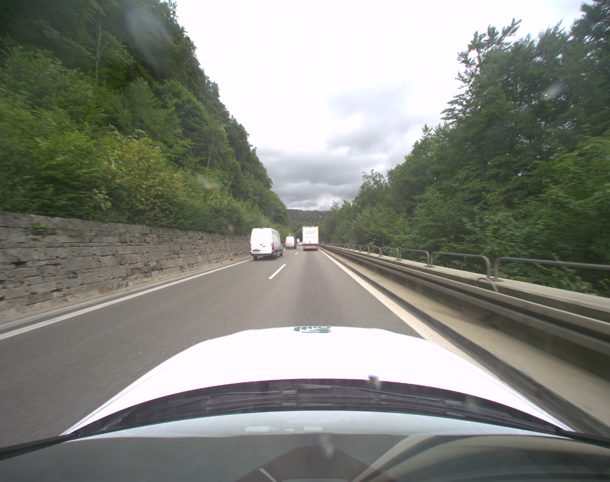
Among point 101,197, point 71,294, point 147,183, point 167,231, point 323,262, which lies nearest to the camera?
point 71,294

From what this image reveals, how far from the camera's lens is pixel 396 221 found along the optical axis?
25.4 m

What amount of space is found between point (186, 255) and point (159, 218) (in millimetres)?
2451

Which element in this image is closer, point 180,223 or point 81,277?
point 81,277

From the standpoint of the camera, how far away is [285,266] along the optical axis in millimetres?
14427

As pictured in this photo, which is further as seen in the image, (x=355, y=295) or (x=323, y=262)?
(x=323, y=262)

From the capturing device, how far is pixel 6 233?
5107 mm

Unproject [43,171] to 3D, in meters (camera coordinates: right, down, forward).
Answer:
(-7.26, -1.84, 6.24)

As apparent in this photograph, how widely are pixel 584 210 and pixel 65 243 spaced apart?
620 inches

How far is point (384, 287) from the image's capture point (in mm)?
6757

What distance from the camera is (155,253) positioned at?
9.73 meters

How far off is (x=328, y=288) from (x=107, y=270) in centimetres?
708

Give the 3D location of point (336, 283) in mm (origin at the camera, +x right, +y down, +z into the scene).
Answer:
(969, 1557, 8209)

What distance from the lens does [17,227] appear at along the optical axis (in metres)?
5.35

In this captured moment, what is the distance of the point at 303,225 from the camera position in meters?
35.6

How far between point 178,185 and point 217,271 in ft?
15.1

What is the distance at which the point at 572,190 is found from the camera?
25.4 ft

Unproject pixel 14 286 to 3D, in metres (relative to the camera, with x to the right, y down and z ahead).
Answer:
(-6.43, 1.01, 4.97)

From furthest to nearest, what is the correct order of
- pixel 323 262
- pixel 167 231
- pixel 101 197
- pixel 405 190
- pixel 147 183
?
pixel 405 190, pixel 323 262, pixel 167 231, pixel 147 183, pixel 101 197

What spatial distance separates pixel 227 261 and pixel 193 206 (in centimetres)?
544

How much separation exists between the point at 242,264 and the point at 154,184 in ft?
23.9

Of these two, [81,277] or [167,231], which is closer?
[81,277]

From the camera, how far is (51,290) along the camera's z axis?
5613 mm
